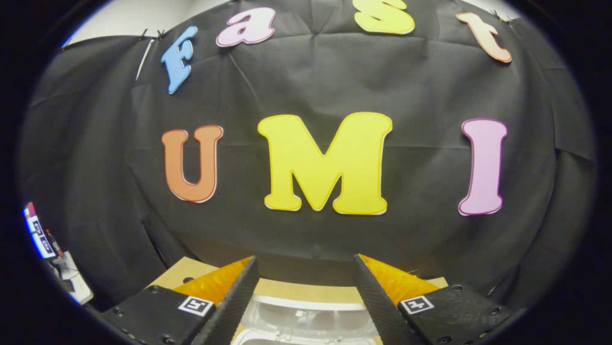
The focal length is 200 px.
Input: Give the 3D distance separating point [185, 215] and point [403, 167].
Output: 75.7 centimetres.
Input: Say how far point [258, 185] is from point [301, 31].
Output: 55.9 centimetres.
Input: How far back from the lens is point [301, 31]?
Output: 44.2 centimetres.
